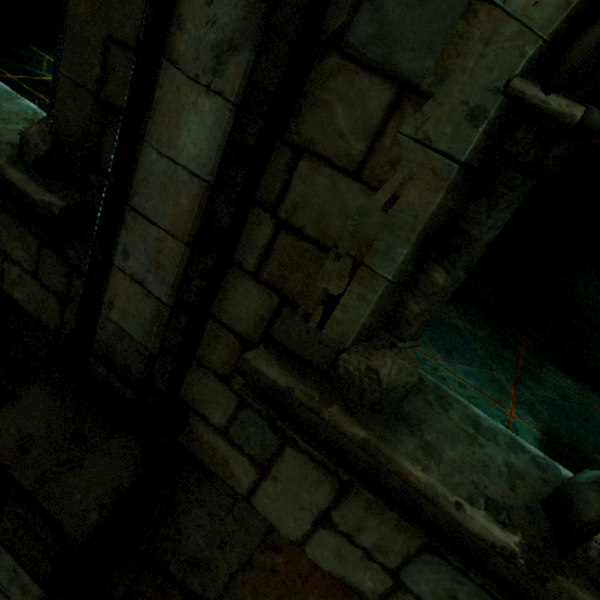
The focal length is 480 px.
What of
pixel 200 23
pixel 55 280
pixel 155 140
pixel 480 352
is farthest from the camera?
pixel 480 352

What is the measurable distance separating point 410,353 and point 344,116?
916 millimetres

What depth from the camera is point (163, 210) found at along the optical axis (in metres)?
1.86

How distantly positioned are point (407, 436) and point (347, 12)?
1.49m

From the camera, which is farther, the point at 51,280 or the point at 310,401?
the point at 51,280

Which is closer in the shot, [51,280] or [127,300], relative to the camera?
[127,300]

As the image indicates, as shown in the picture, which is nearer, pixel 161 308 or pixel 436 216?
pixel 436 216

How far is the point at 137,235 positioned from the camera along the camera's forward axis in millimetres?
1965

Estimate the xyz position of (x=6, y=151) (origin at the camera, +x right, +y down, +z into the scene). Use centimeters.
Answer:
(-148, -75, 228)

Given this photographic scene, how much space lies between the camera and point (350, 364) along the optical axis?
1844 mm

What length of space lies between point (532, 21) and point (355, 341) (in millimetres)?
1126

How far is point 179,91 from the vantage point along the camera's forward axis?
1.65 meters

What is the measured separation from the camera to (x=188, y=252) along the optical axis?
187cm

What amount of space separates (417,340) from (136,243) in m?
1.22

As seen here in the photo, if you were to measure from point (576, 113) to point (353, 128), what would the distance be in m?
0.62

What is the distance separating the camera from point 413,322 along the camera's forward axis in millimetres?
1773

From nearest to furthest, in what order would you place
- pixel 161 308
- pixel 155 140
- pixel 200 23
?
pixel 200 23
pixel 155 140
pixel 161 308

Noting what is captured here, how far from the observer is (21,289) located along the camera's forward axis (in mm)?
2726

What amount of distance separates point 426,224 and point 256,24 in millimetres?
823

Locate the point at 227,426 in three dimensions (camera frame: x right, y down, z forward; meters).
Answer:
(-0.36, 0.62, 2.32)

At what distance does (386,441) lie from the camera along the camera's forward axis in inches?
70.8

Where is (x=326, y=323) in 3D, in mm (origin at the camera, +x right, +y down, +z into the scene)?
(100, 91, 1873)

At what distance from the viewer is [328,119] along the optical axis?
1602 millimetres
